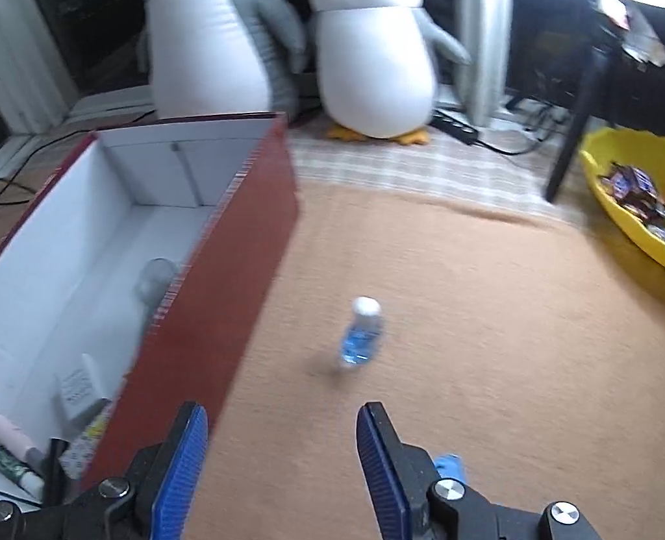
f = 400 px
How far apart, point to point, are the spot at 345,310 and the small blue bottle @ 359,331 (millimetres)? About 54mm
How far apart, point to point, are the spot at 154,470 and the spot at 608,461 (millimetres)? About 270mm
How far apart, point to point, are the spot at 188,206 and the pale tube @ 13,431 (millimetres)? About 261mm
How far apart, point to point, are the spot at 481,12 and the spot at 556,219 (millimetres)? About 219mm
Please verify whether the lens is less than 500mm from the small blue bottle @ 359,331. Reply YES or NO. YES
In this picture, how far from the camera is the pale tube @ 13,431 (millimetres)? About 213mm
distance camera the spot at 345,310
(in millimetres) About 285mm
